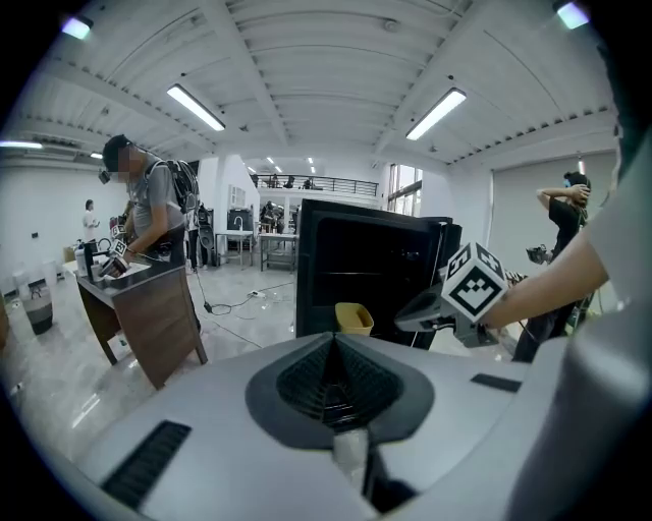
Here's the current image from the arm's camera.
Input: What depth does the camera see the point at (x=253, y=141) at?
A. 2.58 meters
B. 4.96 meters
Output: A.
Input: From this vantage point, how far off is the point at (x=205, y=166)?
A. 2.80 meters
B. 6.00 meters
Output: A.
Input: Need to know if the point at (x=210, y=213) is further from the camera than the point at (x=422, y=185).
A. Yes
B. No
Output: B.
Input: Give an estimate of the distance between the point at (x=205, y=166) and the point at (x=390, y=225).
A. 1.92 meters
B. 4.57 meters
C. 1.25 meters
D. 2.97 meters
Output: B.
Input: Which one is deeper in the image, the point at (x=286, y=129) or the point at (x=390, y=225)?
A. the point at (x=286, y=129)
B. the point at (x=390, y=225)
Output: A.
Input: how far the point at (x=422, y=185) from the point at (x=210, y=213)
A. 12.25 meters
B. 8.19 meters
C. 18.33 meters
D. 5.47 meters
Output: D.
